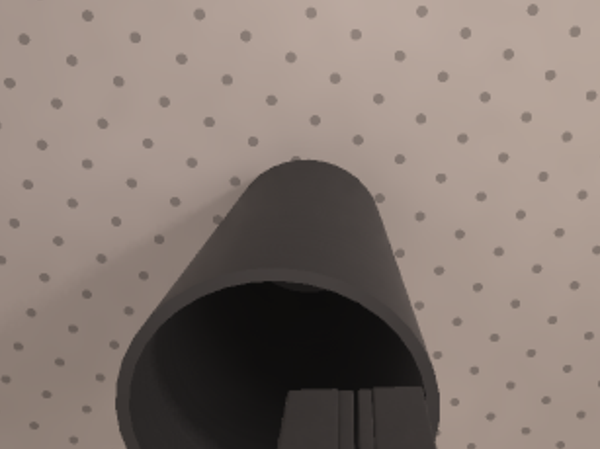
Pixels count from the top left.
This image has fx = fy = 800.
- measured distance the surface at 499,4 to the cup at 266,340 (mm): 128
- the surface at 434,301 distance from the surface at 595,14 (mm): 112
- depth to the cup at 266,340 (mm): 255
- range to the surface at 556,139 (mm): 259
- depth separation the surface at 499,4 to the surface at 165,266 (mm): 44
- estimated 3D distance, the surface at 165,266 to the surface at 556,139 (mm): 141
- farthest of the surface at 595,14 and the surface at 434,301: surface at 434,301
